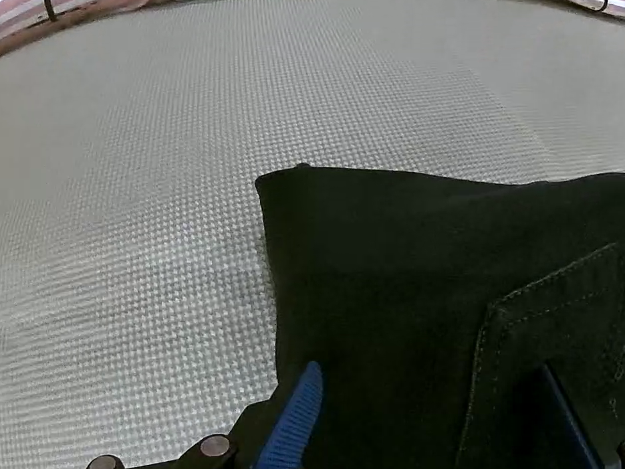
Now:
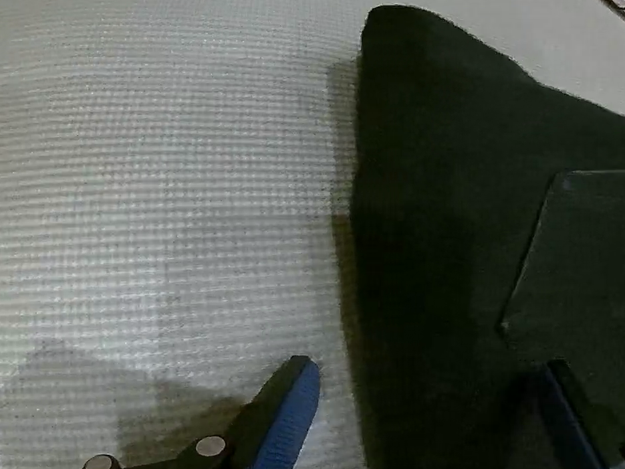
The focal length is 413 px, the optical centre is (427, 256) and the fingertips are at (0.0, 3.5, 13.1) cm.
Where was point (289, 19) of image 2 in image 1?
[208, 199]
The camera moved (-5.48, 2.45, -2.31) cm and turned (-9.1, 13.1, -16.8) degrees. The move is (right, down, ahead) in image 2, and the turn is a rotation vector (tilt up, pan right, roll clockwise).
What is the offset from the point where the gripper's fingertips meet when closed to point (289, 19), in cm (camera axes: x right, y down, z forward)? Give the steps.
Match in image 1: (208, 199)
Lens distortion: noticeable, but triangulation still works here
Without the rotation = (208, 199) rotated by (9.1, -13.1, 16.8) degrees = (97, 23)
Disparity in x = 97 - 289 = -192 px
Pixels from centre = 97 - 427 = -330 px
Depth = (focal length * move right - pixels from centre * move ahead) / disparity = (413 * (-5.48) - (-330) * (-2.31)) / (-192) = (-2263.24 - 762.3) / (-192) = -3025.54 / (-192) = 15.8 cm
Right of the camera ~ -6.3 cm
Down from the camera ~ -10.8 cm
From the fingertips = (right, down, depth) - fingertips = (-6.3, -10.8, 15.8) - (0.0, 3.5, 13.1) = (-6.3, -14.3, 2.7) cm
Between the fingers? no
